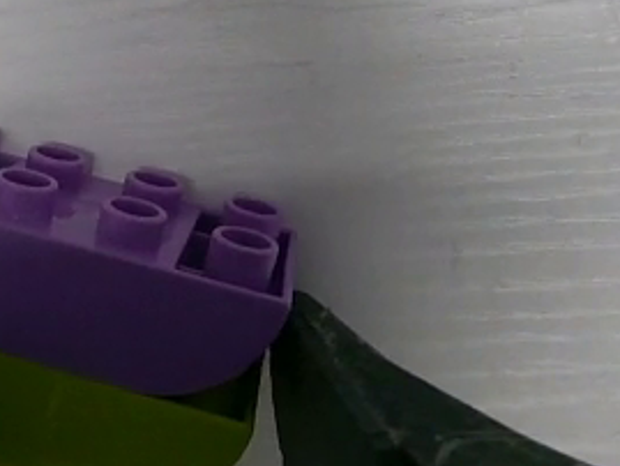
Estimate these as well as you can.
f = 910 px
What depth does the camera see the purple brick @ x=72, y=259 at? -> 11.8 cm.
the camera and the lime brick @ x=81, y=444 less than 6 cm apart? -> no
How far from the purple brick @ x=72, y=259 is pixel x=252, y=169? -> Somewhere around 3.6 cm.
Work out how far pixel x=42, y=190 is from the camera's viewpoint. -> Estimated at 12.1 cm.
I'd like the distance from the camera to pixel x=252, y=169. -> 14.3 cm from the camera.
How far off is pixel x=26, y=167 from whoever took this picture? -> That's 13.3 cm.
